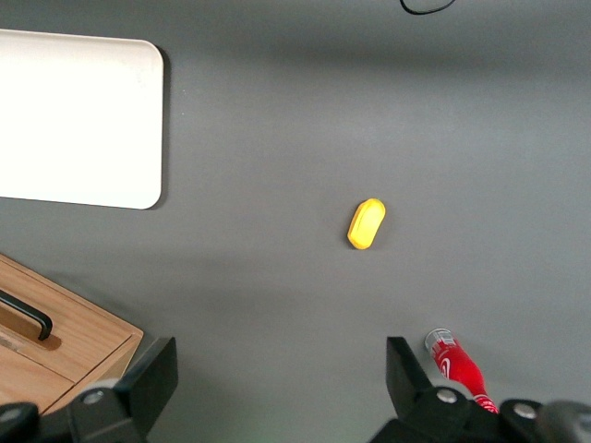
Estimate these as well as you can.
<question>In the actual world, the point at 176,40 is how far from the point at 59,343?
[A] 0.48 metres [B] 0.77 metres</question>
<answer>A</answer>
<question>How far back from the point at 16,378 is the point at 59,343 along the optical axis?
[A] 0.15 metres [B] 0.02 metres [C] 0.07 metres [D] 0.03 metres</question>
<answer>C</answer>
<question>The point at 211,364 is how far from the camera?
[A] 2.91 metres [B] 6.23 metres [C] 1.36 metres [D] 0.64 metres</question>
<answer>D</answer>
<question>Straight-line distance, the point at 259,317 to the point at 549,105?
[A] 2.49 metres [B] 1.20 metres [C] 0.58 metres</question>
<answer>C</answer>
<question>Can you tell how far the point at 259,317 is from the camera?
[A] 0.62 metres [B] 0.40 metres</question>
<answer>A</answer>
